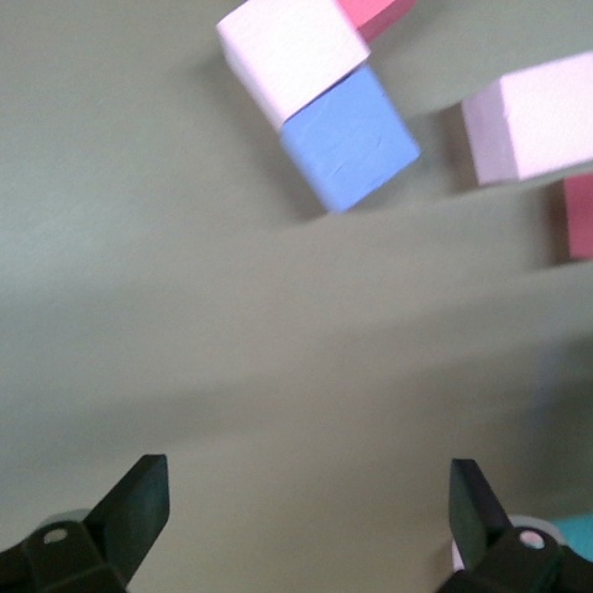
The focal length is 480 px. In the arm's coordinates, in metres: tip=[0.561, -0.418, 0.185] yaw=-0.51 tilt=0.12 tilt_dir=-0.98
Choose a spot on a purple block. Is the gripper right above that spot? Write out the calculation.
Purple block: at (349, 140)
Where the gripper would land: (298, 351)
Offset right in the picture ≈ 0.033 m
Offset up in the picture ≈ 0.138 m
Picture right, in the arm's axes = (cos(yaw), sin(yaw)) = (cos(-0.51), sin(-0.51)) = (0.873, -0.488)
Picture up, in the arm's axes = (-sin(yaw), cos(yaw)) = (0.488, 0.873)
Move = offset right · picture right + offset up · picture up = 0.033 · (0.873, -0.488) + 0.138 · (0.488, 0.873) = (0.096, 0.104) m
New position = tip + move = (0.561, -0.418) + (0.096, 0.104) = (0.657, -0.314) m
Length of the move = √(0.096² + 0.104²) = 0.142 m
Lined up (within 0.02 m)? 0.142 ≥ 0.02, so no
